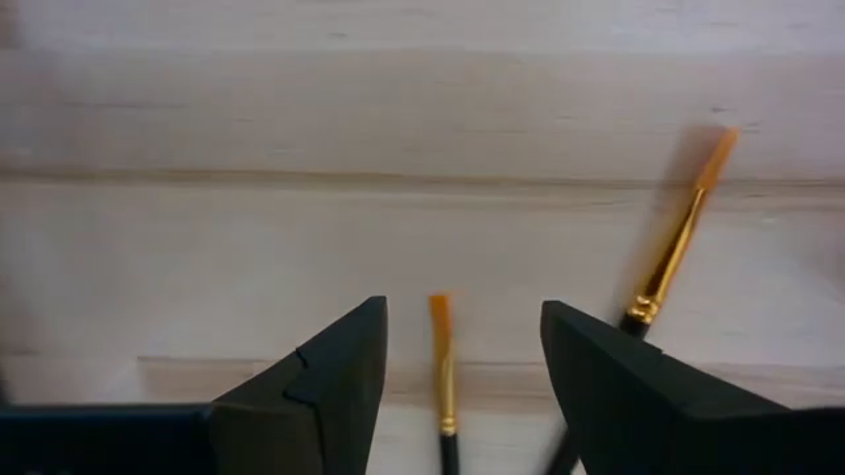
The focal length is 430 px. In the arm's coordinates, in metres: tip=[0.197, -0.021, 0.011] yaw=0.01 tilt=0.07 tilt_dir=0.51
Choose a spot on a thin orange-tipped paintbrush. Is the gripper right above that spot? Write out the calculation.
Thin orange-tipped paintbrush: at (442, 376)
Spot straight below the gripper: (459, 294)
Offset right in the image ~ -0.004 m
Offset up in the image ~ -0.027 m
Image right, in the arm's axes = (cos(yaw), sin(yaw)) = (cos(0.01), sin(0.01)) = (1.000, 0.010)
Image up, in the arm's axes = (-sin(yaw), cos(yaw)) = (-0.010, 1.000)
Move = offset right * image right + offset up * image up = -0.004 * (1.000, 0.010) + (-0.027) * (-0.010, 1.000) = (-0.004, -0.027) m
Goal = tip + move = (0.197, -0.021) + (-0.004, -0.027) = (0.193, -0.048) m
Length of the move = sqrt((-0.004)**2 + (-0.027)**2) = 0.027 m
Lined up (within 0.02 m)? 0.027 >= 0.02, so no
